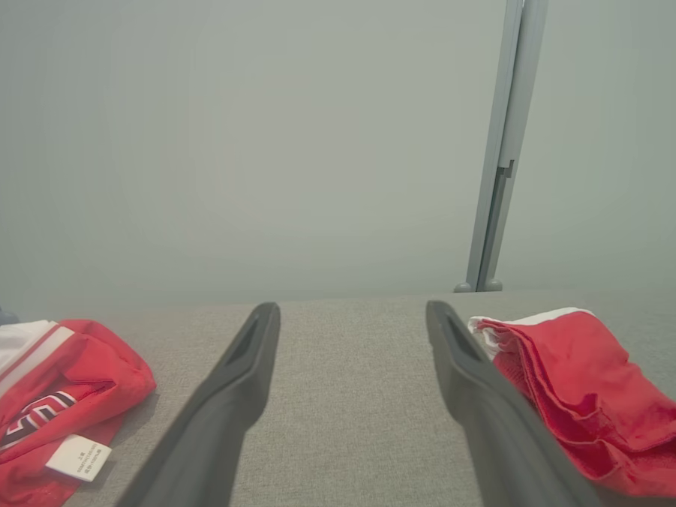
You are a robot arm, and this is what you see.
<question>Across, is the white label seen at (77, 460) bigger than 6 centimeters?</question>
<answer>No.</answer>
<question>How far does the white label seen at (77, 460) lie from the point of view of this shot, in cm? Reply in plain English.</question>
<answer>24.1 centimeters or so.</answer>
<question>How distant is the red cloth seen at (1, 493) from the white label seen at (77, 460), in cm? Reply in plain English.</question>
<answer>~4.2 centimeters</answer>
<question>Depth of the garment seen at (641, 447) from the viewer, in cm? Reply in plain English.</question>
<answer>Estimated at 21.5 centimeters.</answer>
